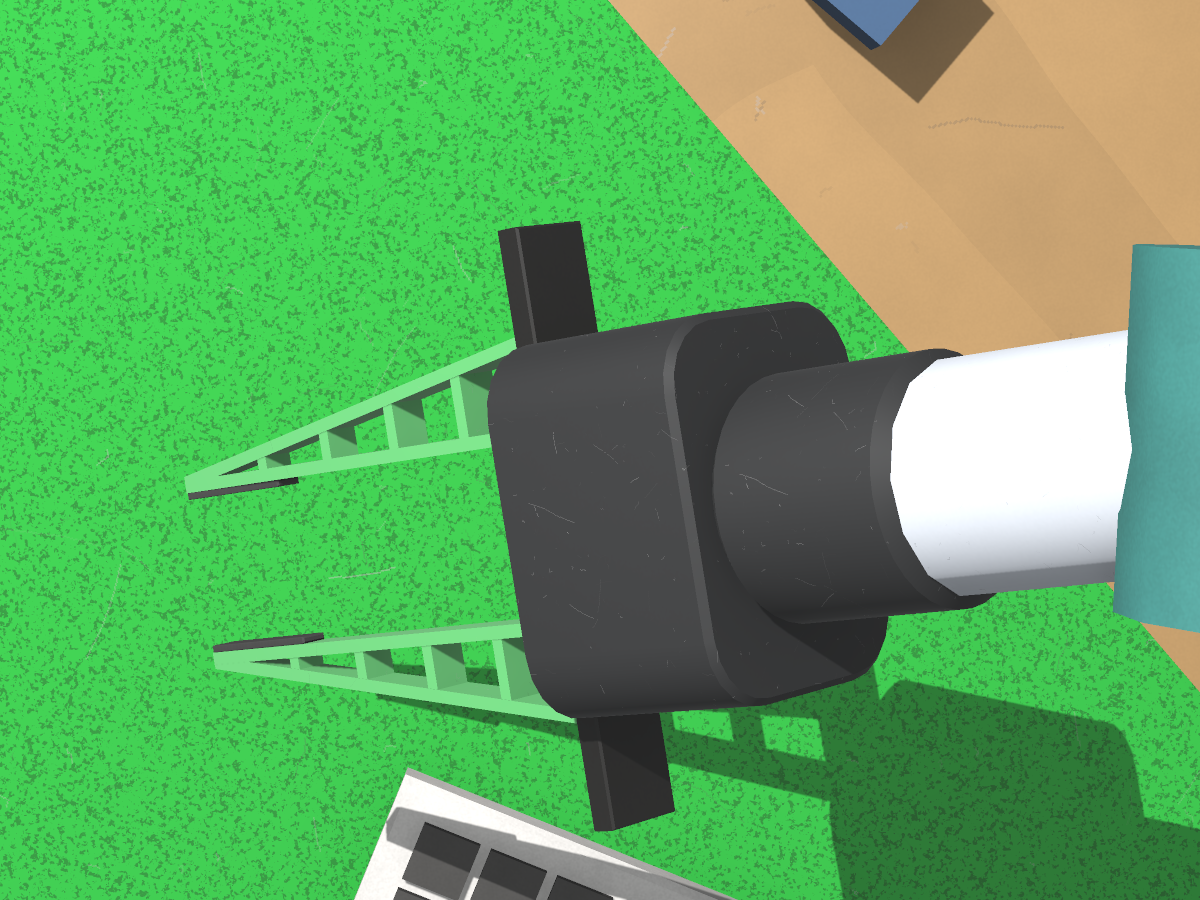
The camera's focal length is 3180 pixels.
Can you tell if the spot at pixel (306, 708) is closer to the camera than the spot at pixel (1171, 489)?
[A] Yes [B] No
B
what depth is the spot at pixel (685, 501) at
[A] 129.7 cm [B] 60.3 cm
B
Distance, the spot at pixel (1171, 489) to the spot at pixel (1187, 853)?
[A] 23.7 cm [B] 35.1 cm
B
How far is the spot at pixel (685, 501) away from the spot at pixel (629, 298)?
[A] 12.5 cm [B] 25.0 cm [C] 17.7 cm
B
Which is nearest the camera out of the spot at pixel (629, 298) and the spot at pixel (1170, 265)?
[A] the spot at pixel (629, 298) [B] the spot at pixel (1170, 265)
B
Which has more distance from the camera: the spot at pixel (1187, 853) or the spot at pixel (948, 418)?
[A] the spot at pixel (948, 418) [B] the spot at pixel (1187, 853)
B
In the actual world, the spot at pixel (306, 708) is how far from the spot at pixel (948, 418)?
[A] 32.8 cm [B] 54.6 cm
A
